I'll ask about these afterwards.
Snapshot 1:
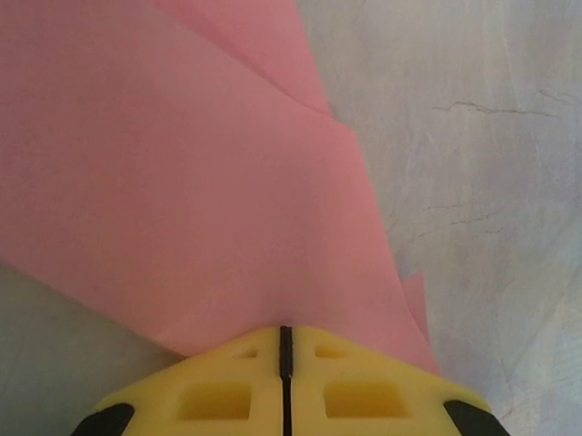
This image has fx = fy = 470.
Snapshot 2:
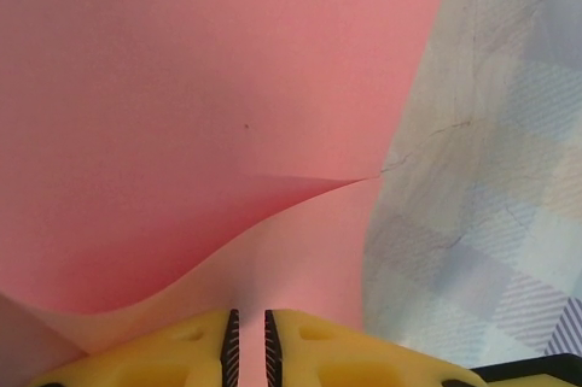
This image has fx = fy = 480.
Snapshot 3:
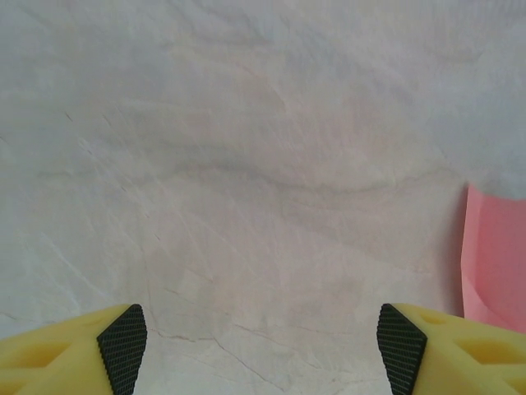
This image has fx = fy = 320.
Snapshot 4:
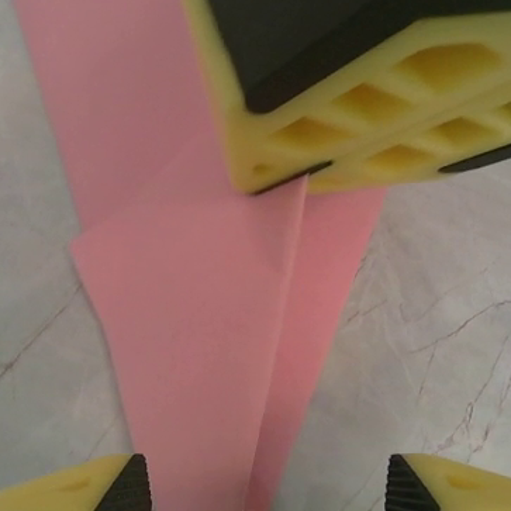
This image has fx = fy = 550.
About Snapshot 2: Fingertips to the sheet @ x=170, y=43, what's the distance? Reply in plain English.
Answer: Around 5.9 cm, I'd say.
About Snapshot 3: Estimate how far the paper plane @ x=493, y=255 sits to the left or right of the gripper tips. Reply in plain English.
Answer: It's 20.8 cm right.
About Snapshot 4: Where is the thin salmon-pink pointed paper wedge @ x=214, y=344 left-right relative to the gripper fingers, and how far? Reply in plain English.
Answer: Close to 1.1 cm left.
